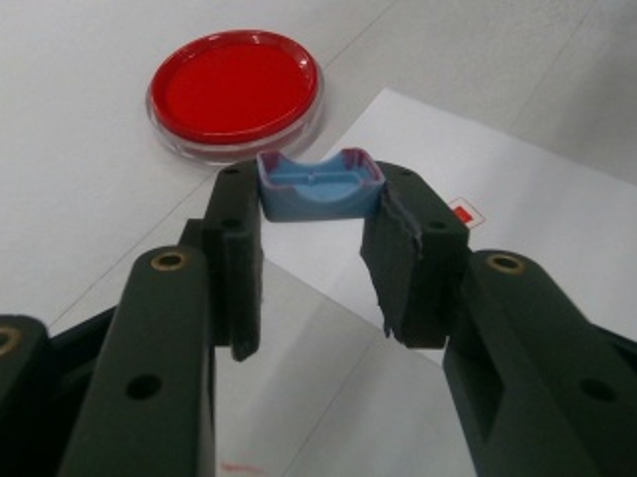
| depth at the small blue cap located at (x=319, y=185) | 8.7 cm |
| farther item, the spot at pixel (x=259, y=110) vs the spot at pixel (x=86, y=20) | the spot at pixel (x=86, y=20) |
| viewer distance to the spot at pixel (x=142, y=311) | 6.1 cm |
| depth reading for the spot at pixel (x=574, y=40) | 22.5 cm |
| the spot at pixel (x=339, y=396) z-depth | 12.9 cm |
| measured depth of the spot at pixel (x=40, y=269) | 15.2 cm |
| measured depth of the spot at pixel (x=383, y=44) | 22.5 cm |
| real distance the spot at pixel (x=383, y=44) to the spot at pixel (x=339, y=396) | 17.8 cm |
